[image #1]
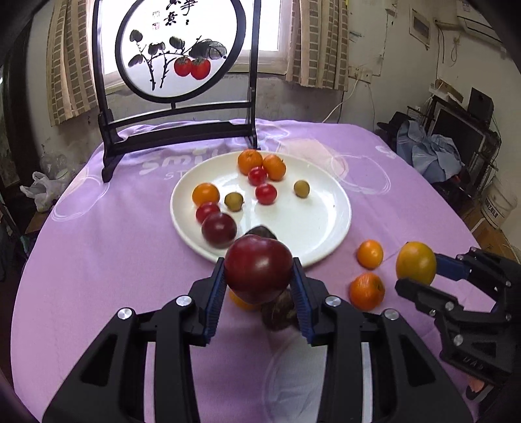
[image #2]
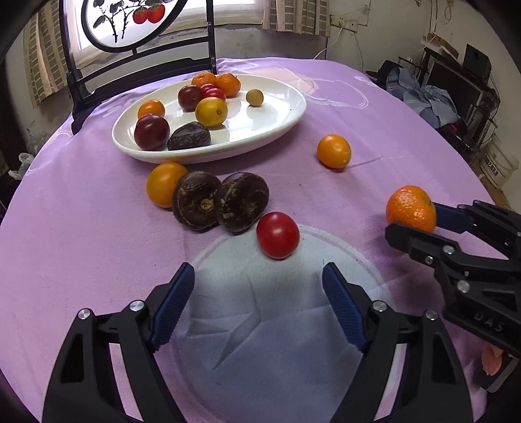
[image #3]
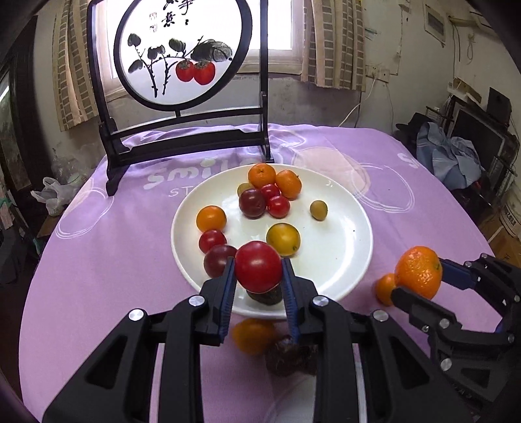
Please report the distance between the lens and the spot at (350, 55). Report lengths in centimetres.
Relative to the camera, the spot at (350, 55) sits at a depth of 61.1 cm.
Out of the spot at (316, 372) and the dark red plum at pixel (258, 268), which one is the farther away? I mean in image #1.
Seen from the camera, of the spot at (316, 372) and the dark red plum at pixel (258, 268) the further one is the spot at (316, 372).
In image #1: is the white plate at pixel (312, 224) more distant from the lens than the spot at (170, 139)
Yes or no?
No
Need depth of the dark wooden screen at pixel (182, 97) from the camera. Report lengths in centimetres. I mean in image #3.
The distance between the camera and the dark wooden screen at pixel (182, 97) comes out to 30.9 cm.
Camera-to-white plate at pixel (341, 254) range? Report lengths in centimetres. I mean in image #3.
The camera sees the white plate at pixel (341, 254) at a depth of 23.2 cm.
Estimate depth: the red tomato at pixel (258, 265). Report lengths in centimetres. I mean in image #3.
The red tomato at pixel (258, 265) sits 10.4 cm from the camera.
